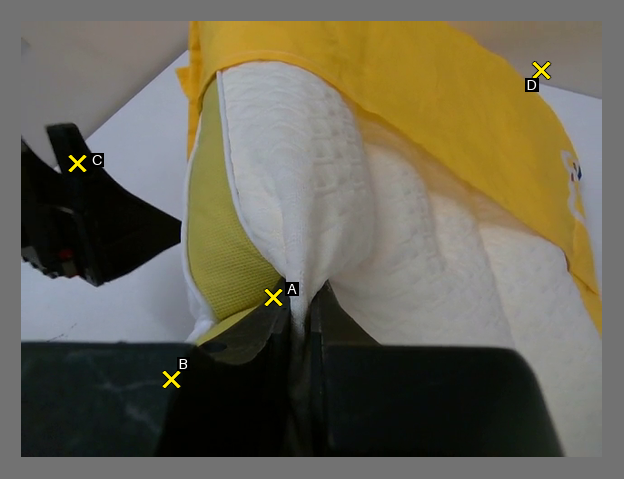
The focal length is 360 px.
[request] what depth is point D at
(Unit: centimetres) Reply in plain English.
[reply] It's roughly 46.4 cm from the lens.
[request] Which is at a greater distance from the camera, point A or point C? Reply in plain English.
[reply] The more distant is point C.
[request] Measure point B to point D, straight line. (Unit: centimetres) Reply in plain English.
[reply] Just about 57.8 cm.
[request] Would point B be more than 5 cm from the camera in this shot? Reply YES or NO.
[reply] NO.
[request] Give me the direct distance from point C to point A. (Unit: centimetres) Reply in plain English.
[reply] I'd say 17.1 cm.
